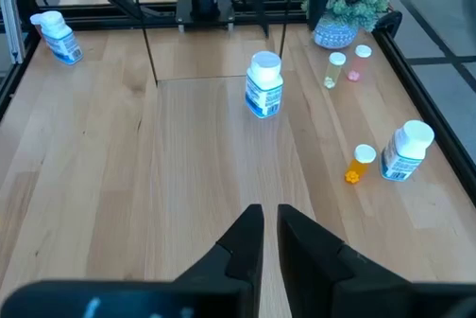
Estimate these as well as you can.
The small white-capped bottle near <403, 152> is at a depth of 405mm.
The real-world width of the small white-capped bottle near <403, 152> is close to 48mm.
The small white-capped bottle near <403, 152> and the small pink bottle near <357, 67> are 229mm apart.
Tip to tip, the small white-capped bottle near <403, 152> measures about 92mm.
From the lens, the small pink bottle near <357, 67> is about 563mm away.
